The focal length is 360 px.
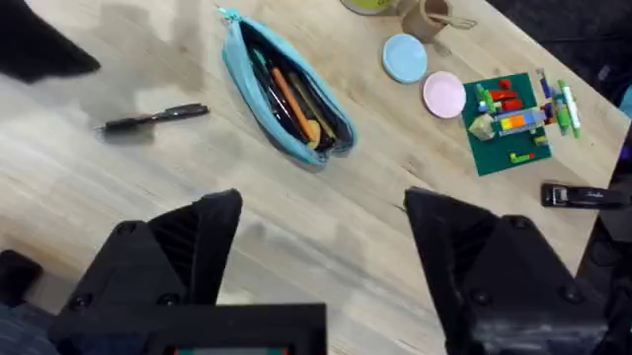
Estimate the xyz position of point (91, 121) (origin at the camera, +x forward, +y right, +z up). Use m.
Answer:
(0.465, -0.295, 0.065)

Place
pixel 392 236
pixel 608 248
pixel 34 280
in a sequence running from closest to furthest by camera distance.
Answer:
pixel 34 280, pixel 392 236, pixel 608 248

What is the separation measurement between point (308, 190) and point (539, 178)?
0.423 m

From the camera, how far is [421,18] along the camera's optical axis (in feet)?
1.820

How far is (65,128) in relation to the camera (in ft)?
1.498

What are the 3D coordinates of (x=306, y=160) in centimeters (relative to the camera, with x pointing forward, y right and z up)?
(53.3, -2.0, 1.8)

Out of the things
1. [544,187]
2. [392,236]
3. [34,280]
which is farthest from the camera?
[544,187]

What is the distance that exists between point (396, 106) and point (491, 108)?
0.158 metres

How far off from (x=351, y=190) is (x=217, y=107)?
228 mm

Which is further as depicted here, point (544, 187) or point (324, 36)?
point (544, 187)

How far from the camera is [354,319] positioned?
0.527 metres

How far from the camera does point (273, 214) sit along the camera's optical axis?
513mm

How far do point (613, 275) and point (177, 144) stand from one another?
2.155m

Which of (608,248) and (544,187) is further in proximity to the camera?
(608,248)

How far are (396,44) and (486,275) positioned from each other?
1.732 feet

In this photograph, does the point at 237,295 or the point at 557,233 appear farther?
the point at 557,233

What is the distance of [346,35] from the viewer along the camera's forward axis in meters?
0.575

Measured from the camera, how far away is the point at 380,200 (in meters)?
0.558

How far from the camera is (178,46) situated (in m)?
0.505

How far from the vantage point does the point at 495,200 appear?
613mm

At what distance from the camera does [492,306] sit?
0.352 ft

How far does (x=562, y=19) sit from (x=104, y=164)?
2233 millimetres

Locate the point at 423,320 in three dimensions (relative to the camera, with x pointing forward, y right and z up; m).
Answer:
(0.554, 0.158, -0.229)
